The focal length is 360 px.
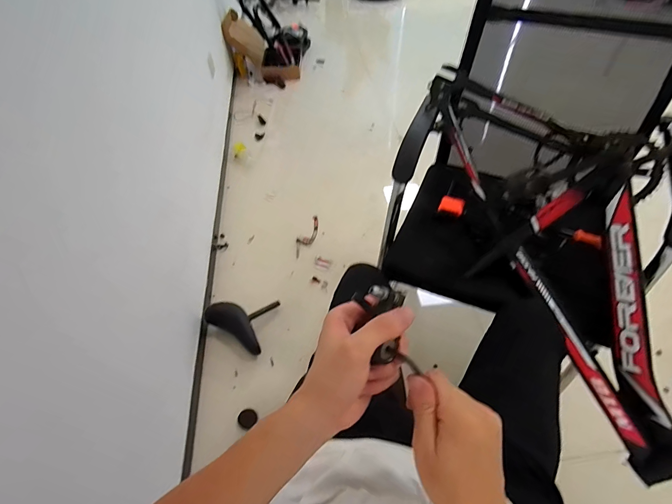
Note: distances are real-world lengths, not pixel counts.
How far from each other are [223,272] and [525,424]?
3.689ft

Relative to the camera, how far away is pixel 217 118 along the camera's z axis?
1.745m

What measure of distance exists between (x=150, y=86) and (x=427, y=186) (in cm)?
103.3

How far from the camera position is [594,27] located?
1.056 m

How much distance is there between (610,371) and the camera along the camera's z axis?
2.082ft

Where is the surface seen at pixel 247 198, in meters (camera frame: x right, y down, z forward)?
(-0.393, -0.232, 1.601)

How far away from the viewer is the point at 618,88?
3.602 ft

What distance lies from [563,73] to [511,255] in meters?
0.780

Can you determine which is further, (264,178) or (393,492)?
(264,178)

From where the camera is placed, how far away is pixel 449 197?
882mm

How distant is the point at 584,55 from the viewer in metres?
1.093

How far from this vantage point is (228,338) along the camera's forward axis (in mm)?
1138

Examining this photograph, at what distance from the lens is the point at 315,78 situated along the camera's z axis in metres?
2.401

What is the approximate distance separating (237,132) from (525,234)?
166.0 cm

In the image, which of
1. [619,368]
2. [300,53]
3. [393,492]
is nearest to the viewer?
[393,492]

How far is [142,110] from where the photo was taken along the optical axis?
1234mm

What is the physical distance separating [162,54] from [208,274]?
85.8 cm

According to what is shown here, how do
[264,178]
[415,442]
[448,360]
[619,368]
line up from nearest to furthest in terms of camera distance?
[415,442]
[619,368]
[448,360]
[264,178]

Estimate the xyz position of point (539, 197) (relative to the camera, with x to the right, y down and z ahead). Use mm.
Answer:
(482, -126, 859)

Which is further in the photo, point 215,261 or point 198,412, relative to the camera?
point 215,261

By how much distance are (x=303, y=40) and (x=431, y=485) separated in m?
2.837

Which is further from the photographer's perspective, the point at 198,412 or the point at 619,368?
the point at 198,412

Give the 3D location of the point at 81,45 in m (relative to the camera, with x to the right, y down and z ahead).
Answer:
(-0.639, -0.513, 0.930)
